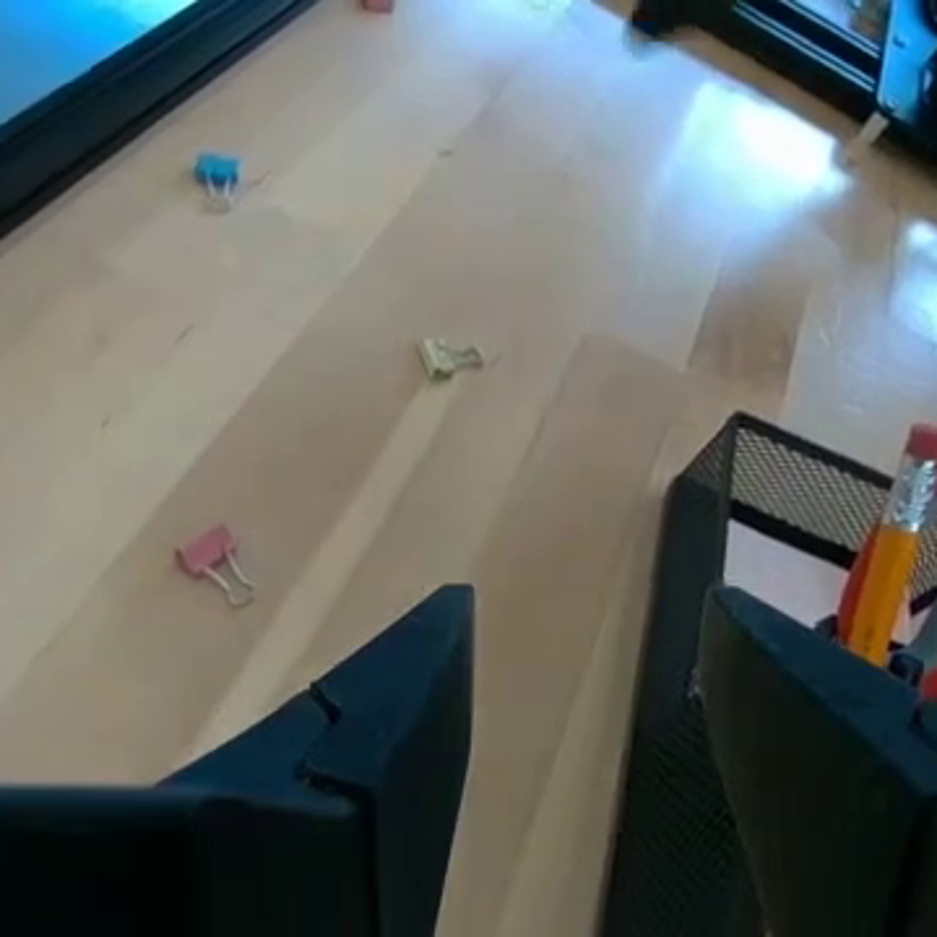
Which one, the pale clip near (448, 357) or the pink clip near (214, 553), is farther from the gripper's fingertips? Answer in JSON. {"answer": "pale clip"}
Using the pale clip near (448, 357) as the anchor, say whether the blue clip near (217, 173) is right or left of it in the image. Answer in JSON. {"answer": "left"}
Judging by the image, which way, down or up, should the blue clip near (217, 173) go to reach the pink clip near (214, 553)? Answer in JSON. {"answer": "down"}
